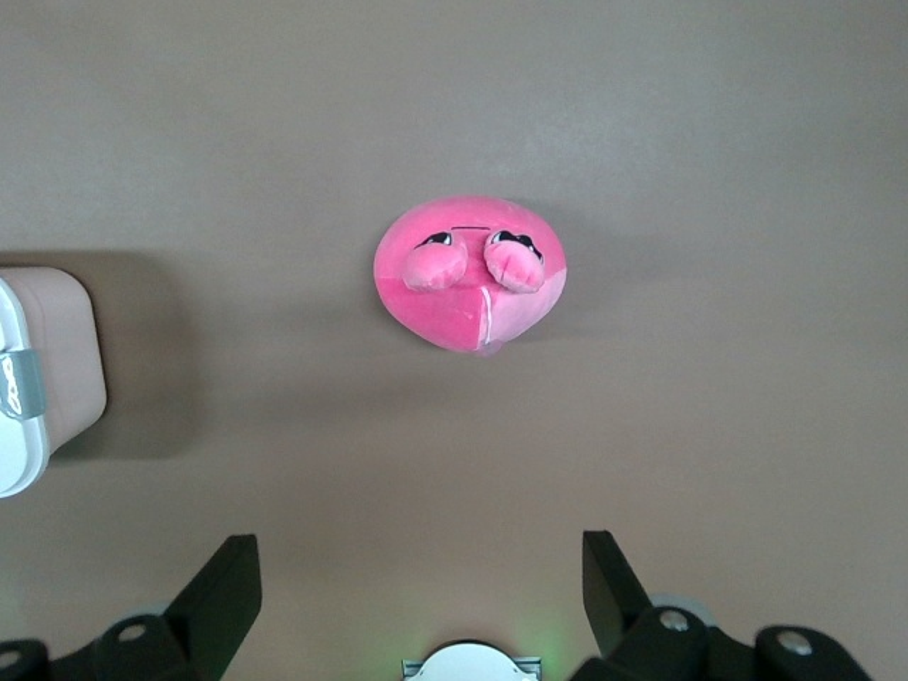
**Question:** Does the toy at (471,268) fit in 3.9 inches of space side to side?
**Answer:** No.

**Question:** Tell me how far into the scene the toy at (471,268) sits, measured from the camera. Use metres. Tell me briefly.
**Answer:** The toy at (471,268) has a depth from the camera of 0.462 metres.

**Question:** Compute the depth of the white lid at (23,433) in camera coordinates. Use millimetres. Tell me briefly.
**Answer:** From the lens, the white lid at (23,433) is about 503 millimetres away.

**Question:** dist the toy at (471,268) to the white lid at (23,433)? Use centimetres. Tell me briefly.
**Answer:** The distance from the toy at (471,268) to the white lid at (23,433) is 44.1 centimetres.

